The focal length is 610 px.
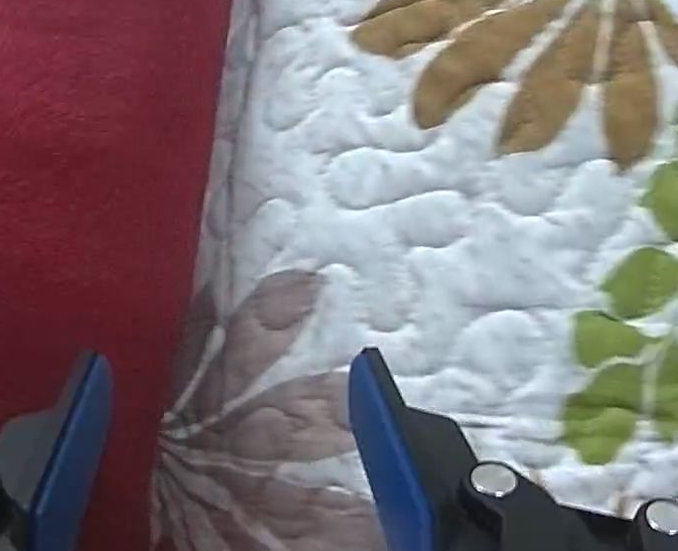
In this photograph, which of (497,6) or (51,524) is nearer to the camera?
(51,524)

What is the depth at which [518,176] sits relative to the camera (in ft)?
0.529

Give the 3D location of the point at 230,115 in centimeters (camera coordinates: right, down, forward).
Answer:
(-3.7, -5.6, 20.6)

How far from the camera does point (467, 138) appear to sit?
6.66 inches

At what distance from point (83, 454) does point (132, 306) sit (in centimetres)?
8.6

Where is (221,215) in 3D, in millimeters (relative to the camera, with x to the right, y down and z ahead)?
(-39, -20, 201)

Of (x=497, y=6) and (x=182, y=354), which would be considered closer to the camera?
(x=497, y=6)

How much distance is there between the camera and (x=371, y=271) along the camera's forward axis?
0.175 m

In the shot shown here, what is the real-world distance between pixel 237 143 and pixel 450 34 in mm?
80

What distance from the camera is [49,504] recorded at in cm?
7.4

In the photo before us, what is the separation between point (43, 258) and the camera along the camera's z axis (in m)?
0.162

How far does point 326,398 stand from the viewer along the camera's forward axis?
6.84 inches

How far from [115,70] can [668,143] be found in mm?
167

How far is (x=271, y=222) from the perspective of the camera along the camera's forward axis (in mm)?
191

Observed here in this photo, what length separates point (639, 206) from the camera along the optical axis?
5.81 inches

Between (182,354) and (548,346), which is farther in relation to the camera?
(182,354)

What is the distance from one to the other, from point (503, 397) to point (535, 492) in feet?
0.246

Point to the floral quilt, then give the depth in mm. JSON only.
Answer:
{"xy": [625, 261], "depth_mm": 147}
